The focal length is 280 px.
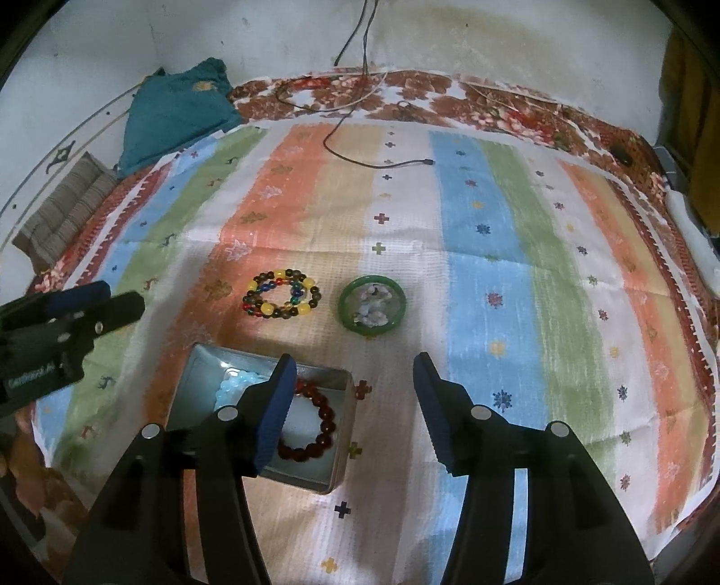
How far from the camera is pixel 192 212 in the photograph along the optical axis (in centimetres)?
40.0

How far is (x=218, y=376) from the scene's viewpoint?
0.766ft

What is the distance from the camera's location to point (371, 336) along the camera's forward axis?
27.7 cm

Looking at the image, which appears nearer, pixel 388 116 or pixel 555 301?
pixel 555 301

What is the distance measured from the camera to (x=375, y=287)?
0.308m

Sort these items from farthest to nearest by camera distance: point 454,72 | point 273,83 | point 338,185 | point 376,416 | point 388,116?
point 273,83, point 454,72, point 388,116, point 338,185, point 376,416

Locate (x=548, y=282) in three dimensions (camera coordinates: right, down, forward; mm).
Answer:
(248, -16, 301)

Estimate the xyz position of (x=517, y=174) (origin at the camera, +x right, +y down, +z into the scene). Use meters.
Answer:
(0.312, -0.238, 0.446)

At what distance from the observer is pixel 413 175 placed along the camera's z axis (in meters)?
0.428

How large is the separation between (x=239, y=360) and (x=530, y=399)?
0.920 ft

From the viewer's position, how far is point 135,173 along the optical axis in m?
0.528

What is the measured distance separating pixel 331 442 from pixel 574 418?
0.830 ft

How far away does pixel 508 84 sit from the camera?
0.621 meters

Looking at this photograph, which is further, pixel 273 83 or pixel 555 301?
pixel 273 83

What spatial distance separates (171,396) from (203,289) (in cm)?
14.2

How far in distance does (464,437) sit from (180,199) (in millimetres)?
574

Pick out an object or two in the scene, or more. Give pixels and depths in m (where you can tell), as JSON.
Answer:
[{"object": "multicoloured bead bracelet", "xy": [281, 295]}, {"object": "grey metal tin", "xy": [194, 374], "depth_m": 0.202}, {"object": "striped cloth", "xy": [495, 225], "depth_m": 0.356}, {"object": "pale blue bracelet", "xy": [232, 385]}, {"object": "green bangle", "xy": [372, 308]}, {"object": "teal cushion", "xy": [176, 110], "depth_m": 0.560}]

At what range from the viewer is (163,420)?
0.701 feet
